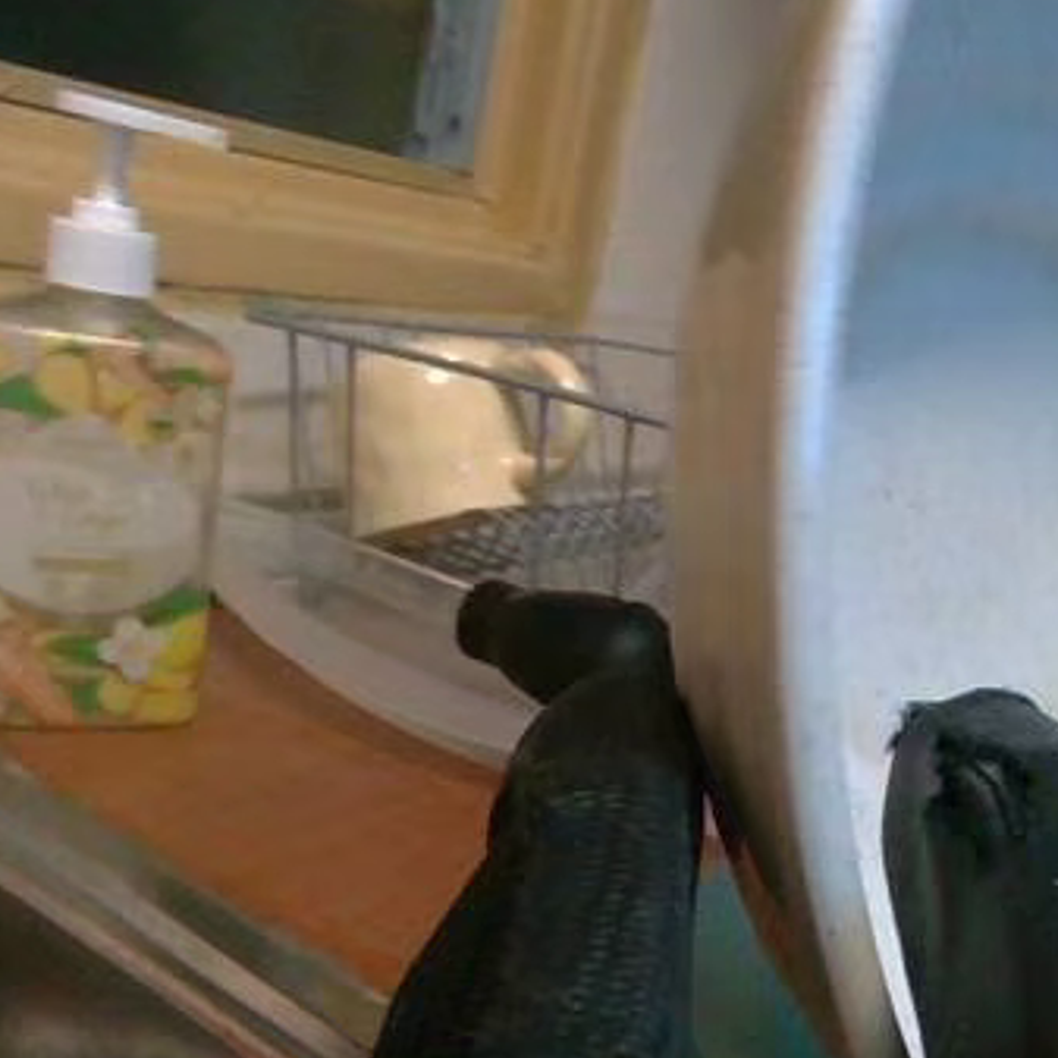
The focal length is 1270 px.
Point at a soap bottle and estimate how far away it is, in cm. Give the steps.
Pixel: (92, 400)
Opposite edges: (69, 726), (105, 99)
Size in the image = √((105 - 69)² + (726 - 99)²) = 628 px
True size ≈ 18.0 cm
Distance = focal length × true size / size in the image = 1270 × 18.0 / 628 = 36.4 cm
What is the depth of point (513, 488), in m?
0.51
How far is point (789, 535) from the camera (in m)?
0.07
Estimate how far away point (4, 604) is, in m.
0.36
